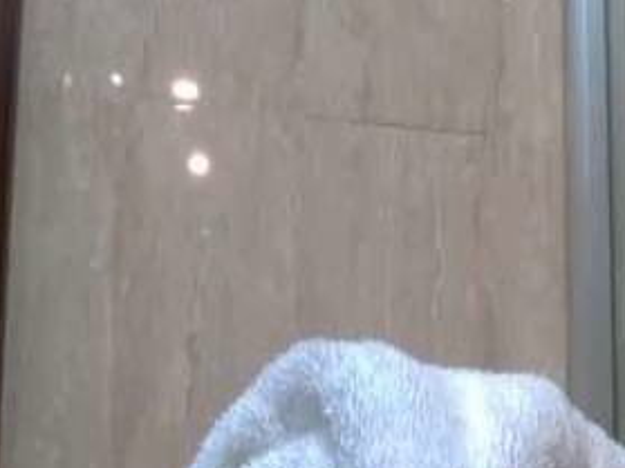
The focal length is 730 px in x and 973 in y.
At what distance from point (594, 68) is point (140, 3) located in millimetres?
398

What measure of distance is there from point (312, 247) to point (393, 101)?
0.12 meters

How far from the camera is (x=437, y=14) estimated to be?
0.64 m

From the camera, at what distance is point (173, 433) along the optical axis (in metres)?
0.58

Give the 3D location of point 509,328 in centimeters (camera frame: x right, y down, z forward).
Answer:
(16.8, 6.0, 60.8)

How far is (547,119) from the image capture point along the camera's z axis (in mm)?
636

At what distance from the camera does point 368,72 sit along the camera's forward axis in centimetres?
63.1

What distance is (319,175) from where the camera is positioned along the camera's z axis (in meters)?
0.61

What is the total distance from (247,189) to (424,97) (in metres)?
0.16

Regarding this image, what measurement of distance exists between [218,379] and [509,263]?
25.5cm

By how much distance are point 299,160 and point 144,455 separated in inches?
8.62

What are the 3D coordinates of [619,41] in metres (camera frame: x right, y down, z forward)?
(0.281, -0.133, 0.653)

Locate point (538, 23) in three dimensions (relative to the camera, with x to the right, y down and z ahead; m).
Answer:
(0.203, -0.142, 0.648)

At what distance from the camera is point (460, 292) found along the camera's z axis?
609mm

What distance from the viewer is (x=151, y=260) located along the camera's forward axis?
0.60 meters

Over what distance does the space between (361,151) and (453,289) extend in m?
0.12

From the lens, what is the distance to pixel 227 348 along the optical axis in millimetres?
591

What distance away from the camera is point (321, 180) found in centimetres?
61.5
